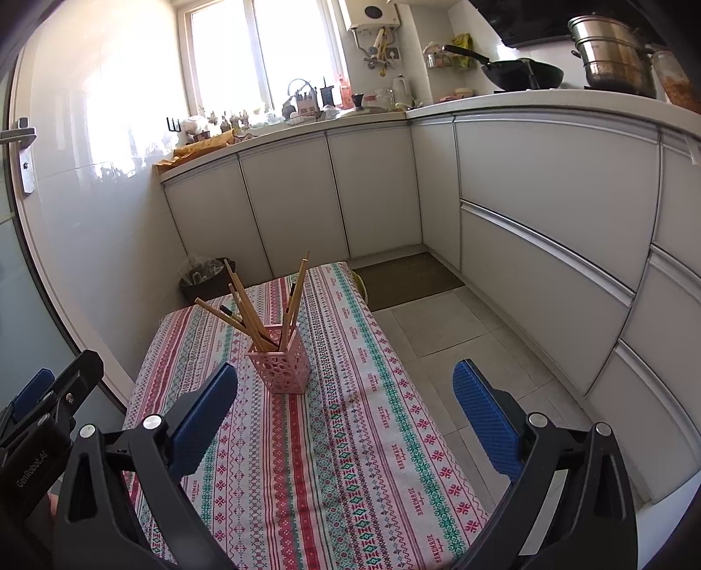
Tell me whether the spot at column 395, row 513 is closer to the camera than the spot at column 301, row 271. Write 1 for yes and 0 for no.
1
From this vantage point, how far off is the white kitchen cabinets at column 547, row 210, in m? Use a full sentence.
Seen from the camera, the white kitchen cabinets at column 547, row 210 lies at a depth of 0.520 metres.
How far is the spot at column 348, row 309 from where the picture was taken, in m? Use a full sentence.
In this image, the depth of the spot at column 348, row 309 is roughly 0.628 metres.
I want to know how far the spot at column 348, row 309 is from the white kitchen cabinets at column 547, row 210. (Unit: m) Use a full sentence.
The estimated distance from the white kitchen cabinets at column 547, row 210 to the spot at column 348, row 309 is 0.570 metres.
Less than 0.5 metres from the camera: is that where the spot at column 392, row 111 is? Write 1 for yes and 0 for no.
0
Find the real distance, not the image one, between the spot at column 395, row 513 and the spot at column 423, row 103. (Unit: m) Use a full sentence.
A string stretched from the spot at column 395, row 513 to the spot at column 423, row 103 would measure 1.826 metres.
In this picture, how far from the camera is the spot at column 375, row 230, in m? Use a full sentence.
The spot at column 375, row 230 sits 1.349 metres from the camera.
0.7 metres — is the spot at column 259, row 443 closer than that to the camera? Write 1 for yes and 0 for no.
1
